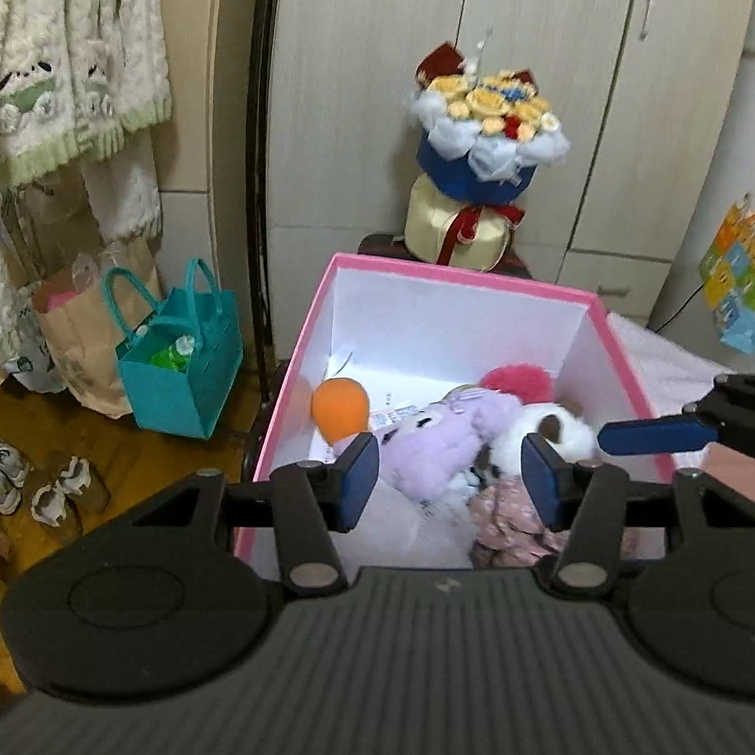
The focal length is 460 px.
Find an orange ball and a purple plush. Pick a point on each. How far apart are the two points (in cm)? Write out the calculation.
Orange ball: pixel (340, 409), depth ≈ 29.9 cm
Purple plush: pixel (441, 436), depth ≈ 23.9 cm
Offset in the image plane ≈ 6.8 cm
Depth offset = 29.9 - 23.9 = 6.0 cm
Straight-line distance = √(offset in the image plane² + depth offset²) = √(6.8² + 6.0²) = 9.1 cm
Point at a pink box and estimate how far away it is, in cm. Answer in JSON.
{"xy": [459, 277], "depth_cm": 33.6}
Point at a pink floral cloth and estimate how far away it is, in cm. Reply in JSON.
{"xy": [517, 522], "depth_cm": 24.3}
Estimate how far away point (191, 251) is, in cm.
103.9
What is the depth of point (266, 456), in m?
0.18
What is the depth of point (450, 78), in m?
0.64
